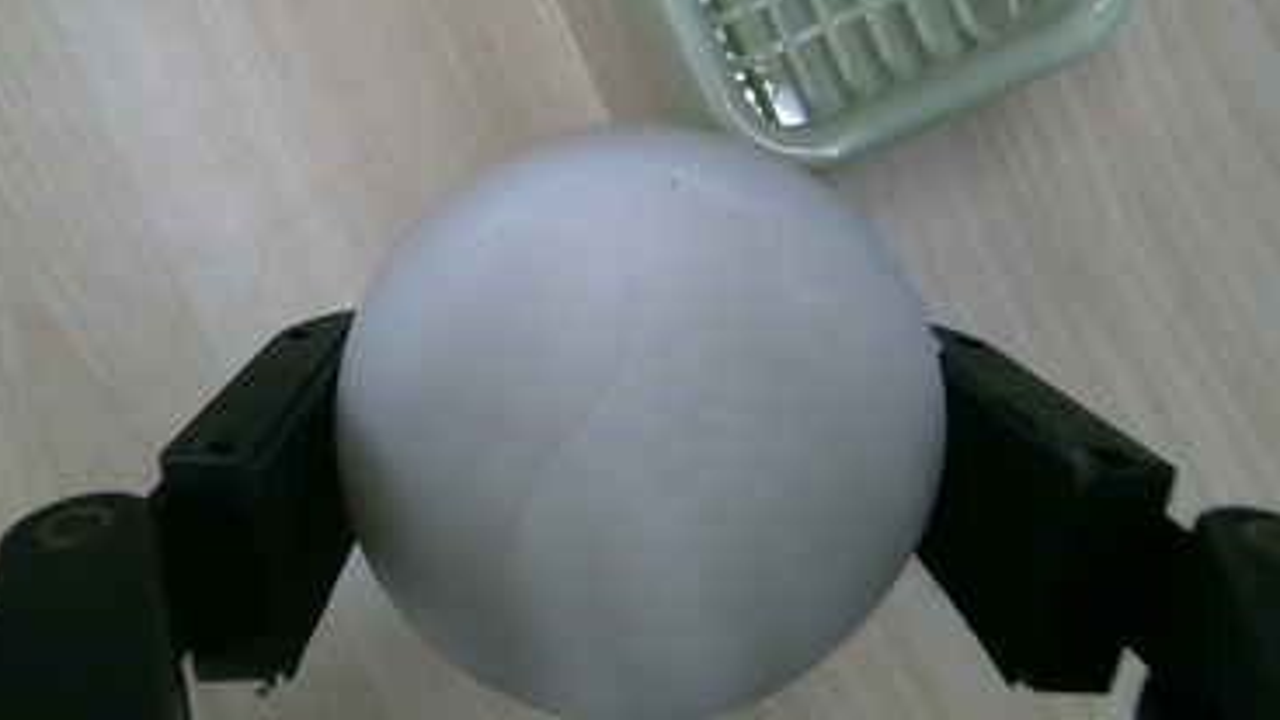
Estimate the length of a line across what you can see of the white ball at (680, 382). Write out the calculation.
True size ≈ 6.1 cm
Endpoints: (428, 635), (851, 212)
Size in the image = √((851 - 428)² + (635 - 212)²) = 598 px
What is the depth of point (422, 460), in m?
0.074
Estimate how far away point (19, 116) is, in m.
0.174
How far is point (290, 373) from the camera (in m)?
0.080
